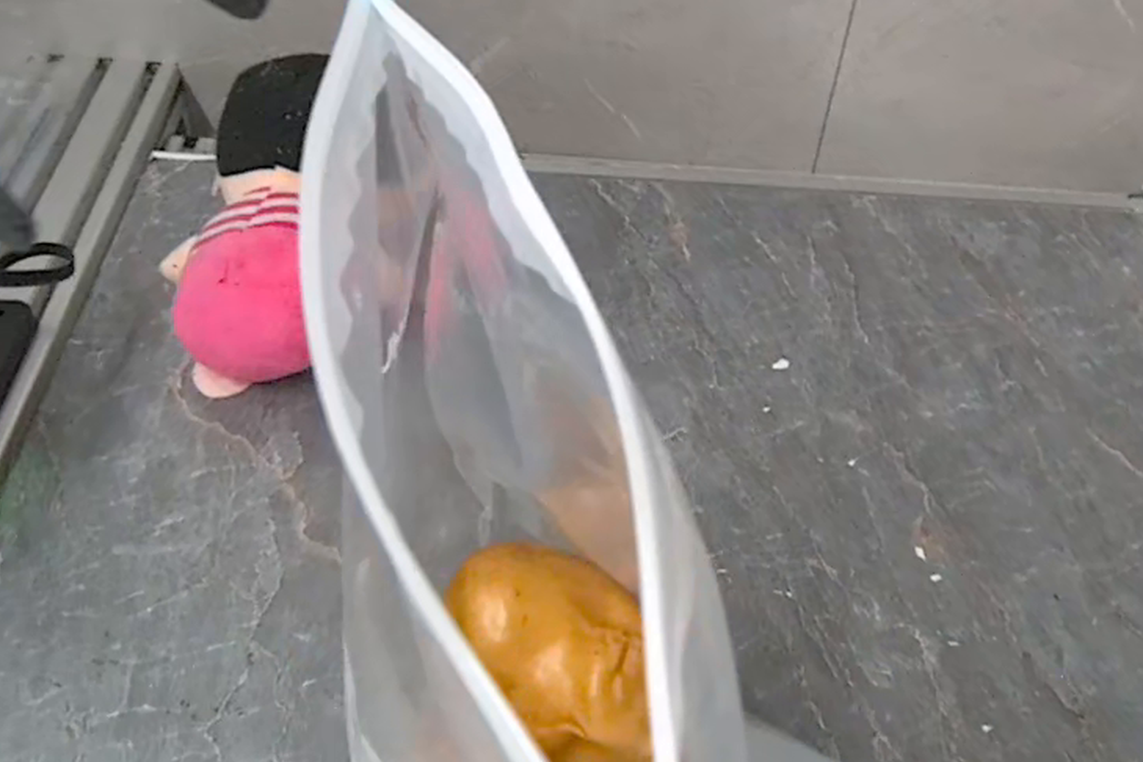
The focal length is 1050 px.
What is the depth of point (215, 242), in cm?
50.4
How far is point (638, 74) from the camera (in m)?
0.720
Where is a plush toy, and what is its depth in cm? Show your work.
Location: (239, 311)
Edge pixels: (230, 393), (249, 68)
Apparent size = √((249 − 230)² + (393 − 68)²) = 326 px
Physical size ≈ 16.5 cm
Distance = focal length × physical size ÷ apparent size = 1050 × 16.5 ÷ 326 = 53.1 cm
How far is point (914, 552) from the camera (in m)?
0.517
